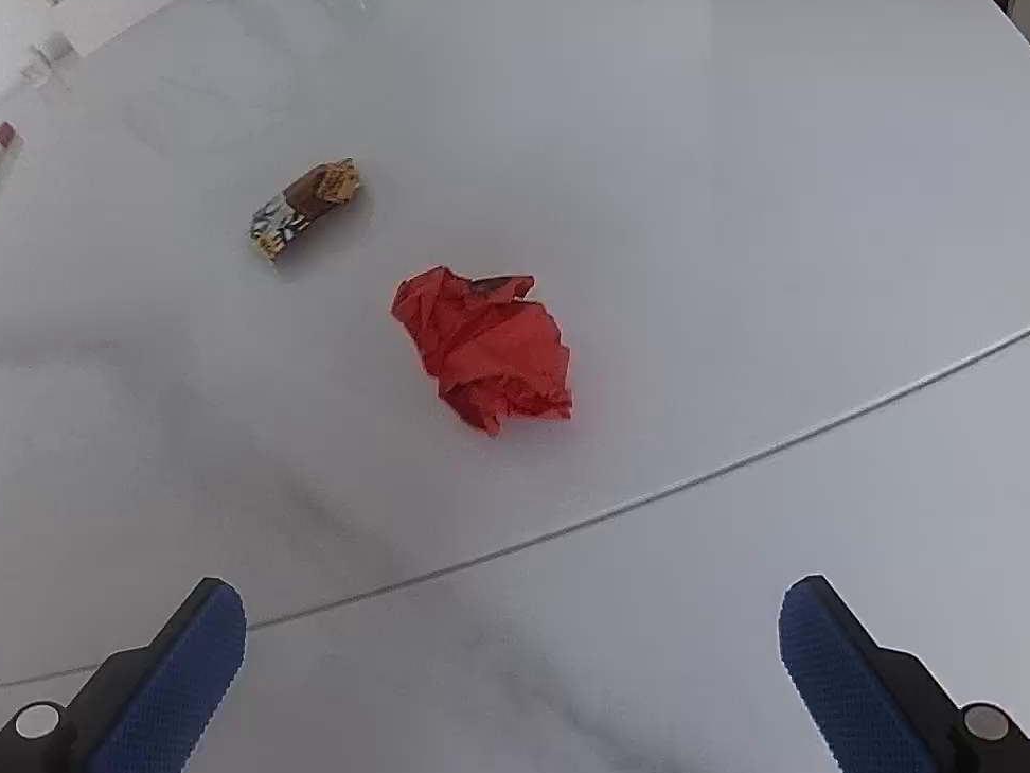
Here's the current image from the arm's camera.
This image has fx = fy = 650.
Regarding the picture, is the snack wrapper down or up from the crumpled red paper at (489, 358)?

Up.

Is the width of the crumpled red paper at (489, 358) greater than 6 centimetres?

No.

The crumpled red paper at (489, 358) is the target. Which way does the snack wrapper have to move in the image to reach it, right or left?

Right.

